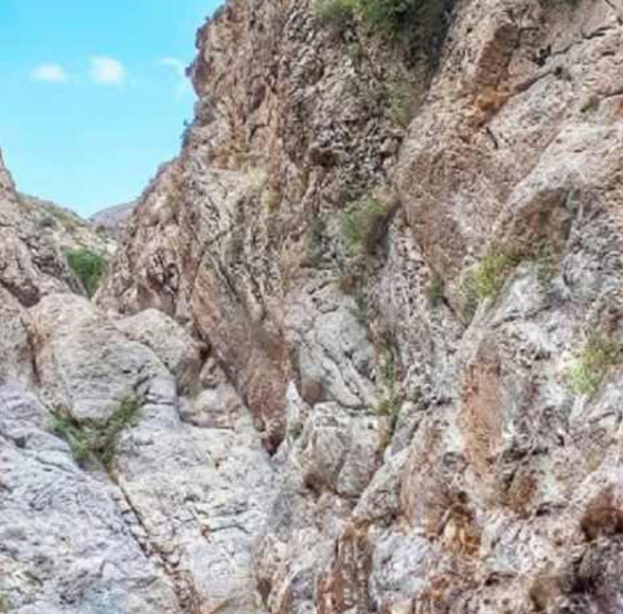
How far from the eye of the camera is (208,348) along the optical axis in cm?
3290

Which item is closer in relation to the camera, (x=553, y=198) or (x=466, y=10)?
(x=553, y=198)

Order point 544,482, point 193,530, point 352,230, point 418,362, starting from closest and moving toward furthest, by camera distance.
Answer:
point 544,482
point 418,362
point 352,230
point 193,530

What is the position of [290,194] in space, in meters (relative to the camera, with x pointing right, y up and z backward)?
(-0.54, 2.87, -26.69)

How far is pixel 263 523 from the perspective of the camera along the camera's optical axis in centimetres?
2544

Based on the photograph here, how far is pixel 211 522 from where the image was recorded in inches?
1008

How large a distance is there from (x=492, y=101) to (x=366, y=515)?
708 centimetres

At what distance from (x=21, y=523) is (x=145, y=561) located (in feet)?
9.71

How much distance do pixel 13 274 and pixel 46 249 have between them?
464cm

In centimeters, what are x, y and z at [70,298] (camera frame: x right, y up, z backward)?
(-797, 30, -3451)

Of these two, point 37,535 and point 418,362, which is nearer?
point 418,362

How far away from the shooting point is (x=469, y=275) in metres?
16.4

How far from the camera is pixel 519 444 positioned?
12.5 meters

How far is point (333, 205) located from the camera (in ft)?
76.7

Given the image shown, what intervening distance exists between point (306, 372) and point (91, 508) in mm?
6752

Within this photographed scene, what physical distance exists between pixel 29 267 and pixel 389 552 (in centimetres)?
2786

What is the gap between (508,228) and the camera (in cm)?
1418

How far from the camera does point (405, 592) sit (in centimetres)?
1372

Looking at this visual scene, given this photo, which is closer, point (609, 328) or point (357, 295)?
point (609, 328)

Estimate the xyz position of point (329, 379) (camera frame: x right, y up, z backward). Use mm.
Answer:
(360, -1452, -21194)

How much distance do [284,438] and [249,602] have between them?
18.0ft

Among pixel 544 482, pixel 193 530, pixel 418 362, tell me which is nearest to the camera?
pixel 544 482

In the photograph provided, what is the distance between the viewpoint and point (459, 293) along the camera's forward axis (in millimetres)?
17110
